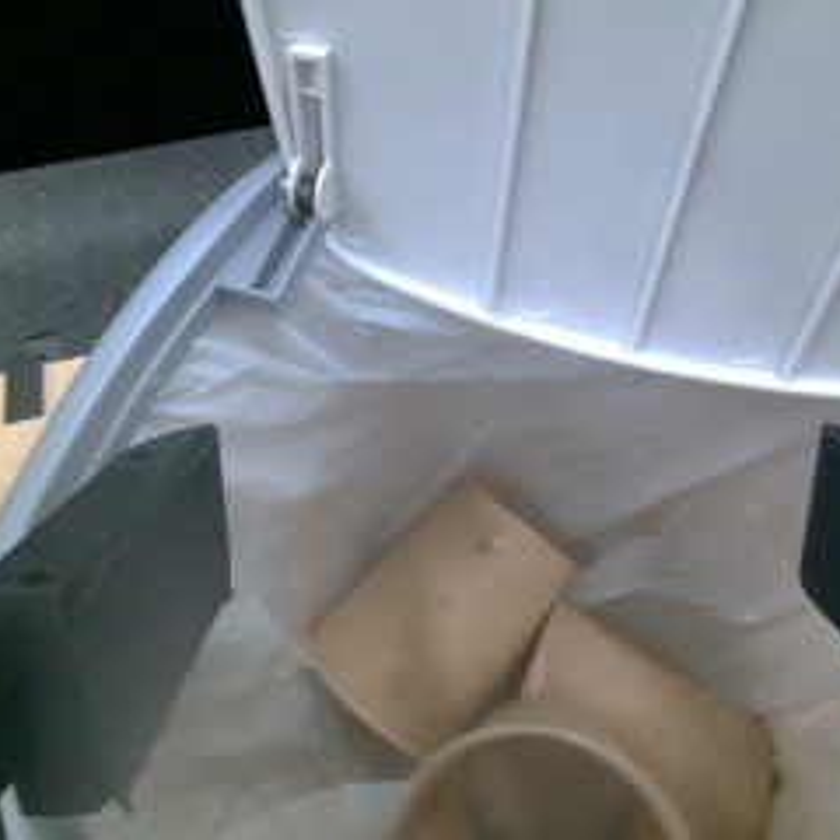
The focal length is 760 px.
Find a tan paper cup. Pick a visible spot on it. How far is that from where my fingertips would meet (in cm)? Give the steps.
Where the fingertips would meet: pixel (510, 463), depth ≈ 11.2 cm
Tan paper cup: pixel (421, 638), depth ≈ 25.4 cm
Forward = object depth − fingertip depth = 25.4 − 11.2 = 14.2 cm
Right of the fingertips ≈ -1.8 cm
Down from the fingertips ≈ 6.7 cm
Total distance = √(forward² + right² + down²) = √(14.2² + (-1.8)² + 6.7²) = 15.8 cm
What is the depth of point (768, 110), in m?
0.13
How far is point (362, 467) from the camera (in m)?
0.24
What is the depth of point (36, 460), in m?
0.12
